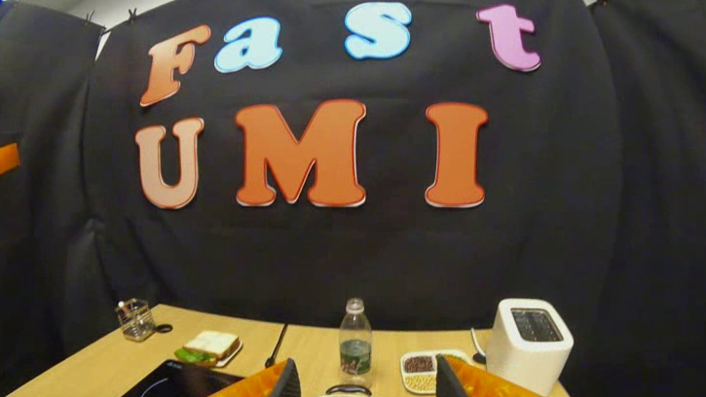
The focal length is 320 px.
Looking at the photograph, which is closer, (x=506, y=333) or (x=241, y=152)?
(x=506, y=333)

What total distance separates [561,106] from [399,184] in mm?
574

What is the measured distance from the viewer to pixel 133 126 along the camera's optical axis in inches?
32.14

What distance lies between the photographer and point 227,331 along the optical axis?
70.8 cm

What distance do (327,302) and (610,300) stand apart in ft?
2.806

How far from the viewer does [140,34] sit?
0.820 metres

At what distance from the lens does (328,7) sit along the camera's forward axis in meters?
0.748

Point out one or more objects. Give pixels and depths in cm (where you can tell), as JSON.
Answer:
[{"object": "table", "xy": [59, 389]}, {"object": "induction cooktop", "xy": [159, 394], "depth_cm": 35.3}]

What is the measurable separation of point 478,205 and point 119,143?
3.765ft

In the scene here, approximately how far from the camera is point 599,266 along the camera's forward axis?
70.8cm

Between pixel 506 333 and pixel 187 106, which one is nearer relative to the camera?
pixel 506 333

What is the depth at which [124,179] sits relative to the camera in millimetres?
825

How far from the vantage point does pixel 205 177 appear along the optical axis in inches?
32.03

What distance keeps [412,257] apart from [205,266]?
604 millimetres

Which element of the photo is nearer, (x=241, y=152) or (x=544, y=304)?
(x=544, y=304)

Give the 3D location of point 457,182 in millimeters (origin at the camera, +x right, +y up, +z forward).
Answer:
(274, 52, 789)

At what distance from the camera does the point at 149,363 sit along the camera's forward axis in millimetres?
492

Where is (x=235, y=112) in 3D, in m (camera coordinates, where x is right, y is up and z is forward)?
(-0.326, 0.277, 0.794)
